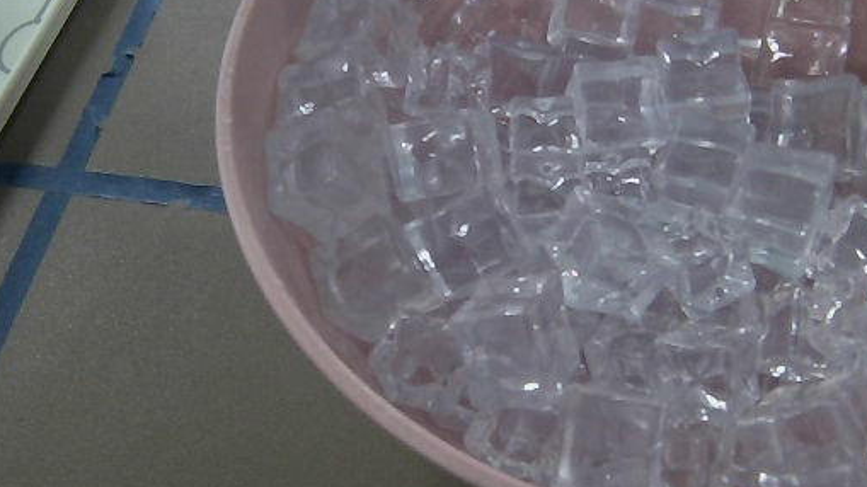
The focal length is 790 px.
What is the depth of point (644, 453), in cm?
16.8
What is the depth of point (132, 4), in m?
0.32
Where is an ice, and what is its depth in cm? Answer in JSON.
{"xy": [610, 455], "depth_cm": 16.7}
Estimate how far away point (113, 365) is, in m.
0.25
